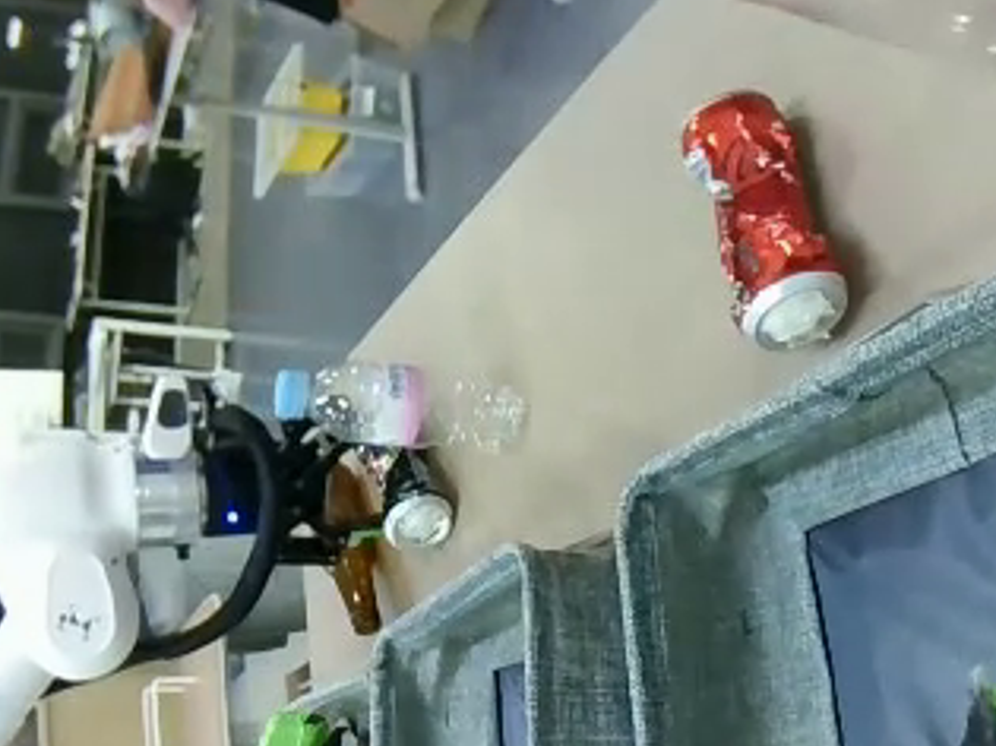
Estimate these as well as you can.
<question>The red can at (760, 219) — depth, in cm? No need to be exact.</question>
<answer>Roughly 52 cm.</answer>
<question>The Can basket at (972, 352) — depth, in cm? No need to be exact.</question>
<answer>Roughly 39 cm.</answer>
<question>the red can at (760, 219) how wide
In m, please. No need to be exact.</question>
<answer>I'd estimate 0.05 m.</answer>
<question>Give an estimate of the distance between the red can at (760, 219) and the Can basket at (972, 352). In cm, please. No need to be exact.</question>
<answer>Around 16 cm.</answer>
